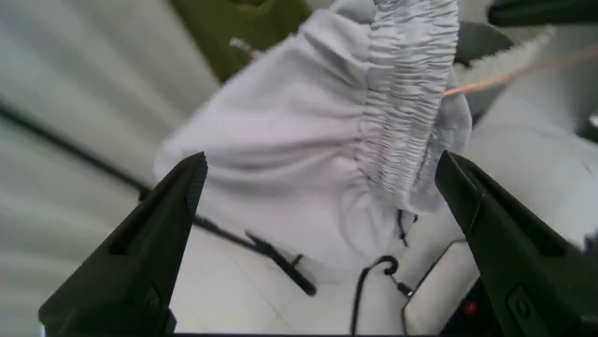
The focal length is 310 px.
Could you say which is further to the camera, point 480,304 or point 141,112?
point 141,112

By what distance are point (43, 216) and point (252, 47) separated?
111.9 centimetres

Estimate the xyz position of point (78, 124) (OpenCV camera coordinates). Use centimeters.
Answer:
(-78.1, -16.4, 106.9)

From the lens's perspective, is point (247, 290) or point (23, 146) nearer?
point (23, 146)

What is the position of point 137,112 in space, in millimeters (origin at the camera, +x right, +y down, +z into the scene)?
(-634, -231, 1196)

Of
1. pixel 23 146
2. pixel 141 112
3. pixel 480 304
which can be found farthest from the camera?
pixel 141 112

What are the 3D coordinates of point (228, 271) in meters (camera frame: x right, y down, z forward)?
(-0.294, 0.430, 1.296)

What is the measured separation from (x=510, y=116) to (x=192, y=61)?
1.307 m

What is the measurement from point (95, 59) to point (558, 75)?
1.761m

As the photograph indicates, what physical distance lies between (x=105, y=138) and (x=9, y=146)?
275 mm

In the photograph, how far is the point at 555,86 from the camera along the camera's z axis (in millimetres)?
1205

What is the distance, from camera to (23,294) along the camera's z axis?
1.234m

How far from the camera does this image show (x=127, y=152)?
4.125ft

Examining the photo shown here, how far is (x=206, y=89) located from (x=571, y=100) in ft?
4.876

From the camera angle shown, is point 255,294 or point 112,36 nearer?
point 112,36

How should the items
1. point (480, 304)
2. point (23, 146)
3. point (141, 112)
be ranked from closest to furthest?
point (480, 304) < point (23, 146) < point (141, 112)

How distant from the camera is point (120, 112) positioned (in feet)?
3.766

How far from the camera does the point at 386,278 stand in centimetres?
109.3

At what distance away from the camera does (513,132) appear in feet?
3.868

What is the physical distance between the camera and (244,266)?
128.5cm

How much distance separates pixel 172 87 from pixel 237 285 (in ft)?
2.808

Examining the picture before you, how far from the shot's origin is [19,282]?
1.191 meters

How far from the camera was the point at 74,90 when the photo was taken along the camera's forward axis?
1.004 metres
